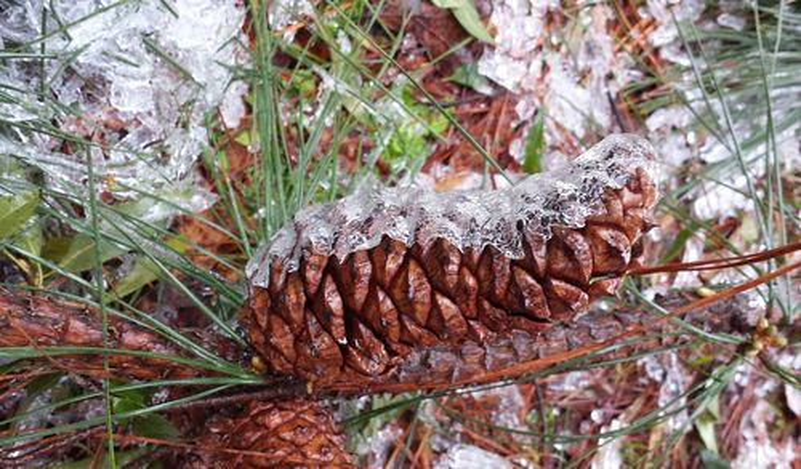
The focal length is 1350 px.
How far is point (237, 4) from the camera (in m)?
0.501
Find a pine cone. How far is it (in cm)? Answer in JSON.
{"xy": [447, 268], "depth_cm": 38.5}
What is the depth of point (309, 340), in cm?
40.4
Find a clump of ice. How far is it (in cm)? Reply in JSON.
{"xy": [458, 212], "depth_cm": 39.4}
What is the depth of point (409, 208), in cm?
40.1
